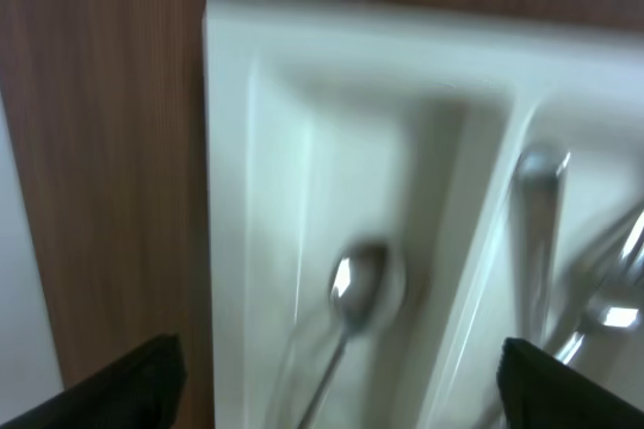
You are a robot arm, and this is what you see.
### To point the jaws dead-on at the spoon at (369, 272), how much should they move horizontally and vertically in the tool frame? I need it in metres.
0.017m to the right and 0.053m down

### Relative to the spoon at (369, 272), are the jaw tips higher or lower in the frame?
lower

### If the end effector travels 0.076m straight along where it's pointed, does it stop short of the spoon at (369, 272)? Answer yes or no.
yes

